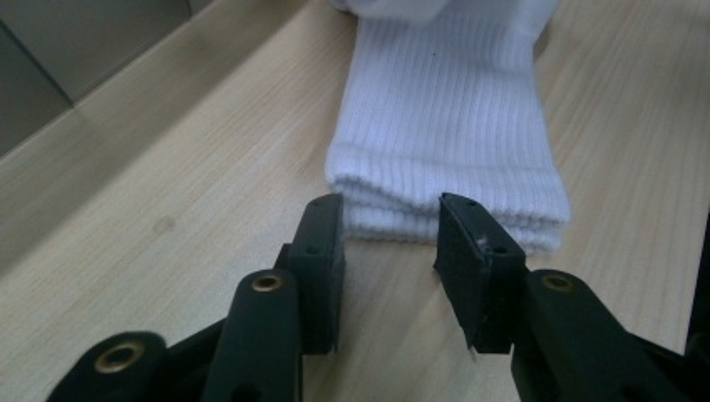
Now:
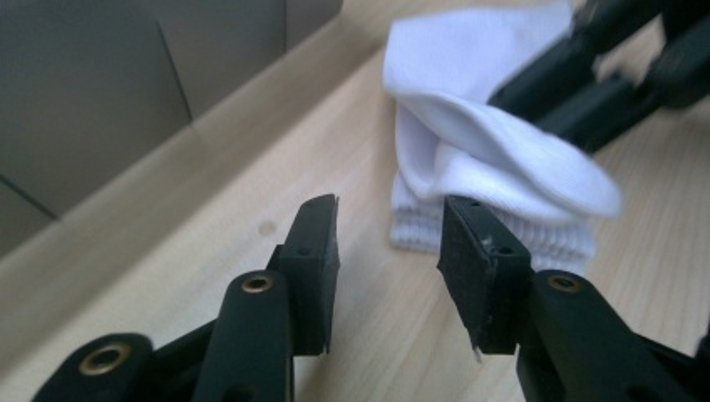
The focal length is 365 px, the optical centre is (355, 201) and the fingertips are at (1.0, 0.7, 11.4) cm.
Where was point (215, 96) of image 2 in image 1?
[99, 70]
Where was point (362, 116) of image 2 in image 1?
[286, 80]
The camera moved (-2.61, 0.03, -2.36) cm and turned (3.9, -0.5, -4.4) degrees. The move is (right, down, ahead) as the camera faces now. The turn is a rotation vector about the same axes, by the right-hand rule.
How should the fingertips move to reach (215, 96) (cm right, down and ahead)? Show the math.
Same point in image 1: (99, 70)
Lens distortion: small
Corrected for the turn = (99, 70) rotated by (-3.9, 0.5, 4.4) degrees = (119, 80)
Parallax in x = 119 - 215 = -96 px
Pixels from centre = 119 - 355 = -236 px
Depth = (focal length × move right - pixels from centre × move ahead) / parallax = (365 × (-2.61) - (-236) × (-2.36)) / (-96) = (-952.65 - 556.96) / (-96) = -1509.61 / (-96) = 15.7 cm
Right of the camera = (x - centre x) × depth / focal length = (215 - 355) × 15.7 / 365 = -6.0 cm
Down from the camera = (y - centre y) × depth / focal length = (96 - 201) × 15.7 / 365 = -4.5 cm
From the fingertips = (right, down, depth) - fingertips = (-6.0, -4.5, 15.7) - (1.0, 0.7, 11.4) = (-7.0, -5.2, 4.3) cm
Is that point where the fingertips would close? no
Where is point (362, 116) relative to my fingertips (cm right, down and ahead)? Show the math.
Same point in image 1: (286, 80)
Lens distortion: small
Corrected for the turn = (286, 80) rotated by (-3.9, 0.5, 4.4) degrees = (299, 102)
Parallax in x = 299 - 362 = -63 px
Pixels from centre = 299 - 355 = -56 px
Depth = (focal length × move right - pixels from centre × move ahead) / parallax = (365 × (-2.61) - (-56) × (-2.36)) / (-63) = (-952.65 - 132.16) / (-63) = -1084.81 / (-63) = 17.2 cm
Right of the camera = (x - centre x) × depth / focal length = (362 - 355) × 17.2 / 365 = 0.3 cm
Down from the camera = (y - centre y) × depth / focal length = (116 - 201) × 17.2 / 365 = -4.0 cm
From the fingertips = (right, down, depth) - fingertips = (0.3, -4.0, 17.2) - (1.0, 0.7, 11.4) = (-0.7, -4.7, 5.8) cm
Is that point where the fingertips would close? no
